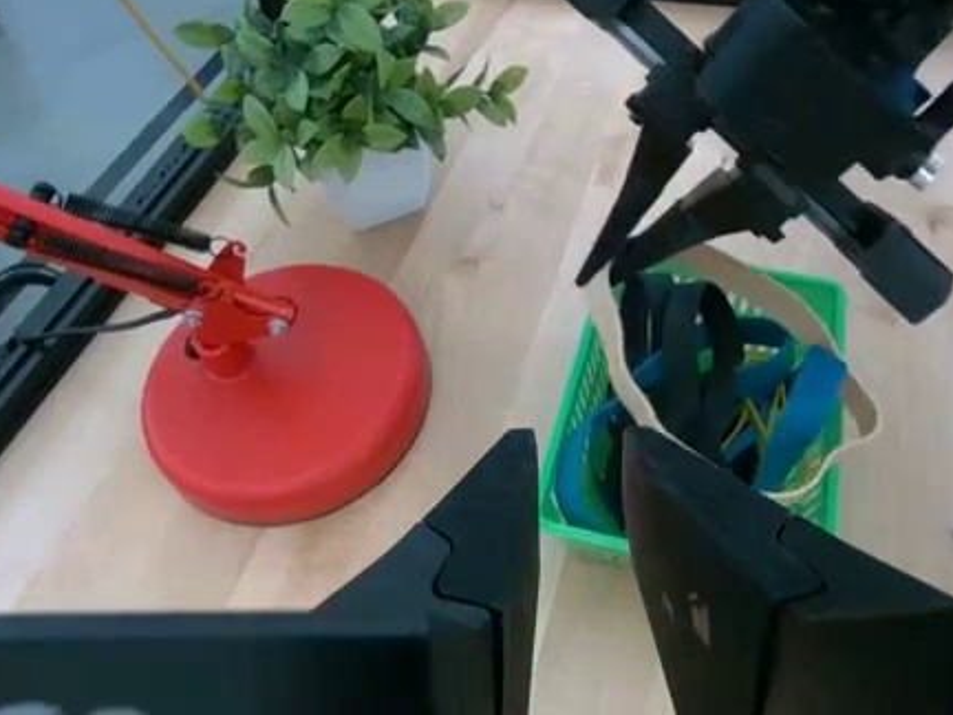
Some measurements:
Which way should I jog the tool to line it up with the green plant at (x=338, y=95), left or right?
Left.
How far is the green plant at (x=338, y=95) from me, looking through this camera, in cm?
36.3 centimeters.
